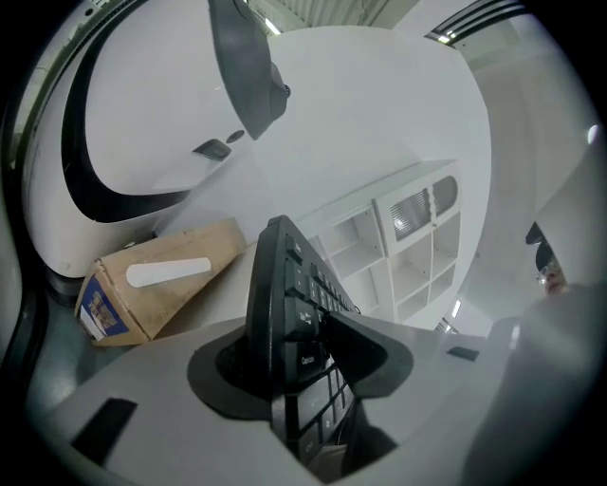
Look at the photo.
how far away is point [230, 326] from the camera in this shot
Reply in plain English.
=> The camera is 8.1cm from point [230, 326].
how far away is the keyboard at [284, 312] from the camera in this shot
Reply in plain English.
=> The camera is 7.8cm from the keyboard at [284, 312].
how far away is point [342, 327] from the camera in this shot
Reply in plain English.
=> The camera is 8.5cm from point [342, 327].
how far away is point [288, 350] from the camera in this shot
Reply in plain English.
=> The camera is 6.8cm from point [288, 350].
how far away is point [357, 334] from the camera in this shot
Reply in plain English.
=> The camera is 7.3cm from point [357, 334].
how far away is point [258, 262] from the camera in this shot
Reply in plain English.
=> The camera is 9.4cm from point [258, 262].
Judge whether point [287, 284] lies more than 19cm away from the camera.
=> no
